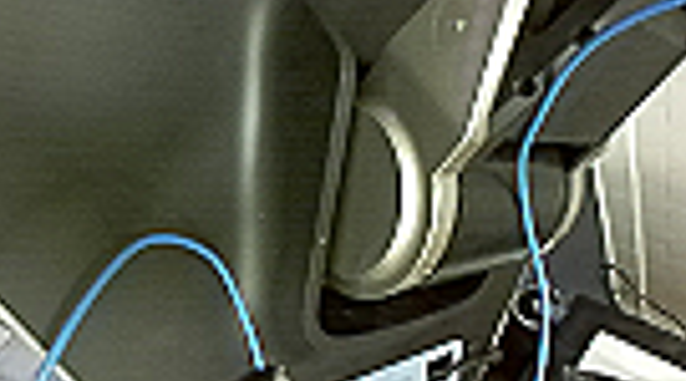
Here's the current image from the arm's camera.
Prompt: Does point (x=459, y=353) or point (x=353, y=281) sit farther from the camera?
Response: point (x=459, y=353)

Prompt: Does point (x=327, y=210) or point (x=363, y=12) sit farther from the camera?
Response: point (x=363, y=12)

Prompt: Does point (x=429, y=302) or point (x=119, y=58) sit farther from the camera?
Response: point (x=429, y=302)

Prompt: Give me the depth of point (x=546, y=7). Give it in cm.
Response: 21.3

Prompt: Distance of point (x=429, y=302) relative to point (x=119, y=58) in cm?
Response: 28.3

Prompt: What's the spatial distance between point (x=546, y=7) and point (x=459, y=353) in cm?
Response: 33.2

Prompt: Give me the direct distance from point (x=327, y=210) to point (x=353, y=281). Give it in cm.
Response: 4.4

